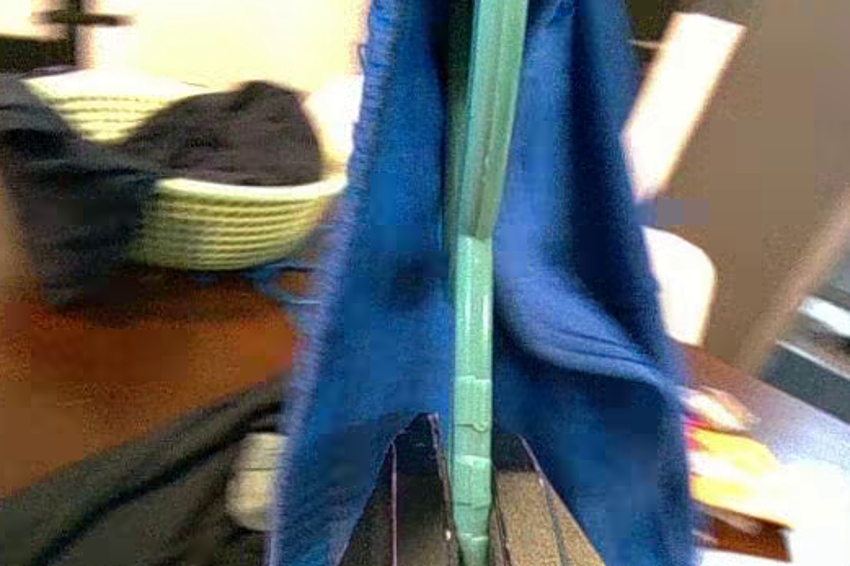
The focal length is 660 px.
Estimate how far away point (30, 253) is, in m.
0.442
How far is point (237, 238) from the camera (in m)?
0.505
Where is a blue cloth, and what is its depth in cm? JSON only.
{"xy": [583, 354], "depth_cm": 11.9}
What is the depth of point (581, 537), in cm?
7.6
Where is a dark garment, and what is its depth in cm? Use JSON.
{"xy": [253, 118], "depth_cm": 59.9}
